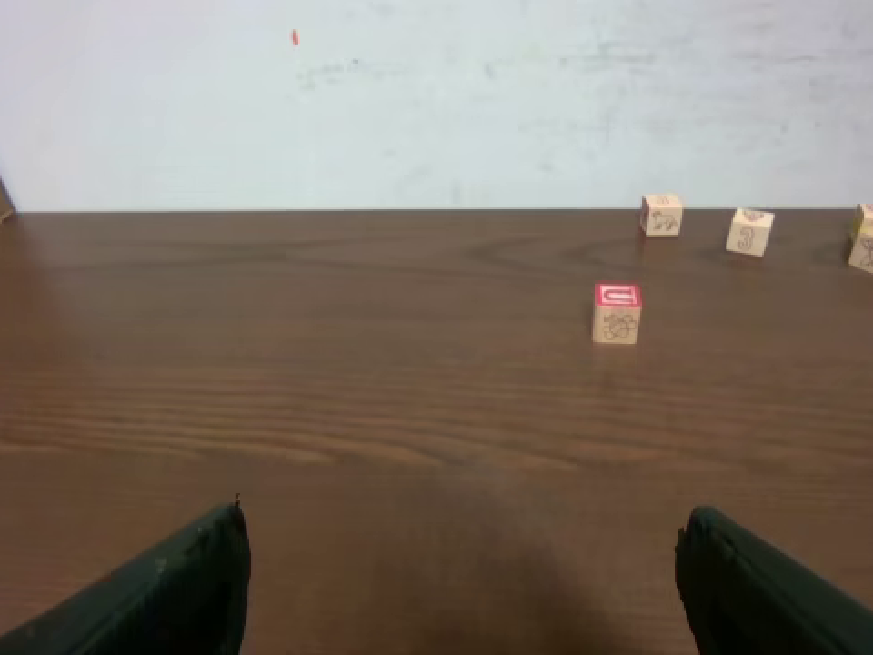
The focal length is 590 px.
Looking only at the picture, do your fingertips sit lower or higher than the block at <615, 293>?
Lower.
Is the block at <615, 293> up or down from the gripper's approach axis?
Down.
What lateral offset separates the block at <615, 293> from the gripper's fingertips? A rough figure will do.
Right by 0.10 metres.
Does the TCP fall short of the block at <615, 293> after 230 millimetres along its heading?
Yep.
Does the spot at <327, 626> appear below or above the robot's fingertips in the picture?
Below.
